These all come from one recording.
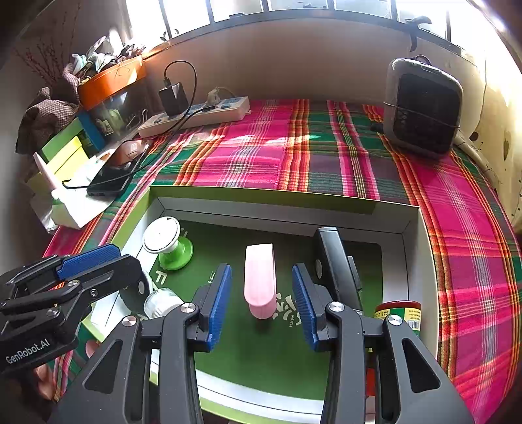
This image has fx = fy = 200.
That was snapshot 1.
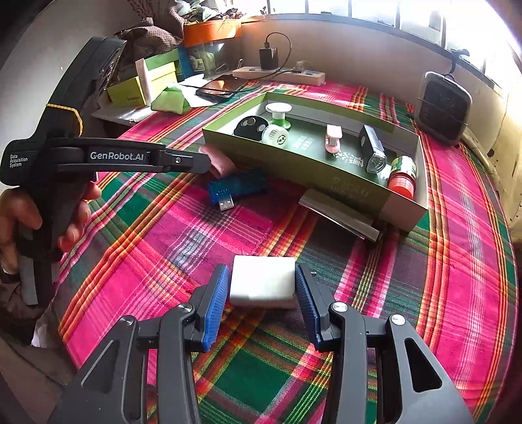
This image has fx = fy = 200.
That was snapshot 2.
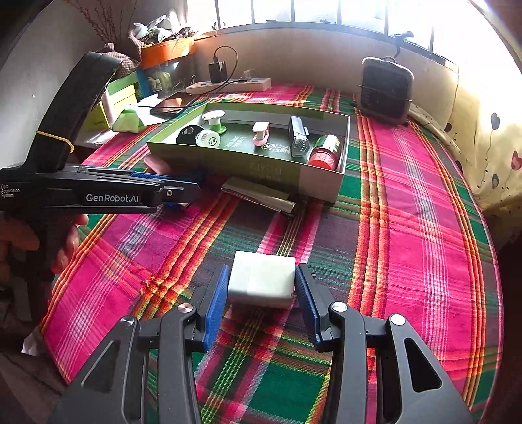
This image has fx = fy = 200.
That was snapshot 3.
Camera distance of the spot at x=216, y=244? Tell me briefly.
Looks like 16.1 cm.
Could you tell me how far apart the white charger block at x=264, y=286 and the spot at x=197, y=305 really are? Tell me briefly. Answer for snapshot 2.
Close to 4.6 cm.
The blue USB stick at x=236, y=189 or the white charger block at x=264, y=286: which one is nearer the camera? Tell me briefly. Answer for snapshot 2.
The white charger block is closer to the camera.
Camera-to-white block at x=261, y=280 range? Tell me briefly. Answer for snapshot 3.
Depth: 11.8 cm.
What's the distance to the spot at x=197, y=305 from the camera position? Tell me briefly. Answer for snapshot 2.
Roughly 8.0 cm from the viewpoint.
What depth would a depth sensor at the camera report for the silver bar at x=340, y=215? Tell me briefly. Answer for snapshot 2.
Approximately 15.7 cm.
